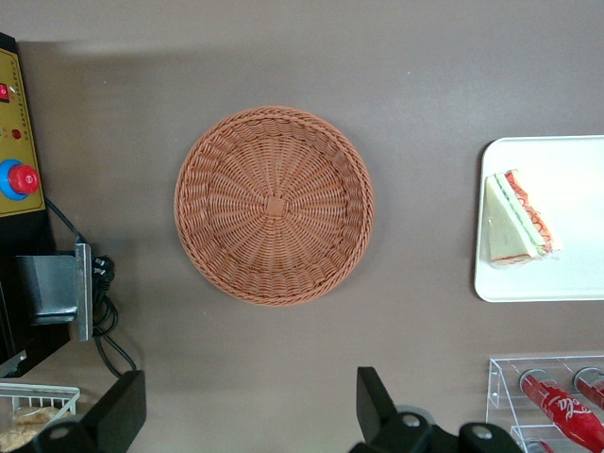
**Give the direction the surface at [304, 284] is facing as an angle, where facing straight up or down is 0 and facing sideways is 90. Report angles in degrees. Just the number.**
48

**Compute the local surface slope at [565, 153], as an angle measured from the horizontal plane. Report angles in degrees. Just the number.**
1

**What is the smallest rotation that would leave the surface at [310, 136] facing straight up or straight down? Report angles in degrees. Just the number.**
58

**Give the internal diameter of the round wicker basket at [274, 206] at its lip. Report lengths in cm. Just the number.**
27.4

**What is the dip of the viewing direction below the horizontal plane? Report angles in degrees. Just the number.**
80

